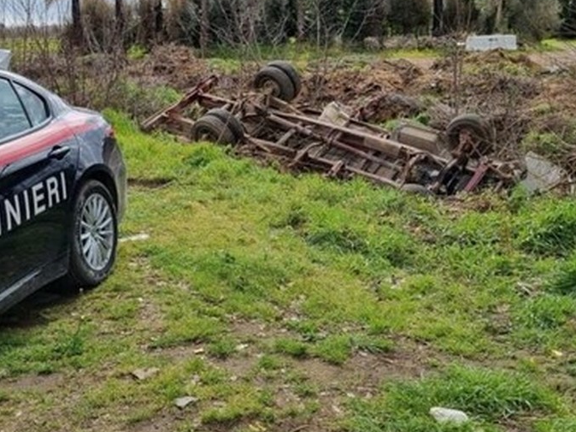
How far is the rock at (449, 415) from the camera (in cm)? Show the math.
Edge pixels: (428, 413), (470, 419)
Physical size ≈ 18.6 cm
Apparent size = √((470 - 428)² + (419 - 413)²) = 42 px
Focal length ≈ 770 px
Distance from the camera = focal length · physical size / apparent size = 770 · 18.6 / 42 = 341.0 cm
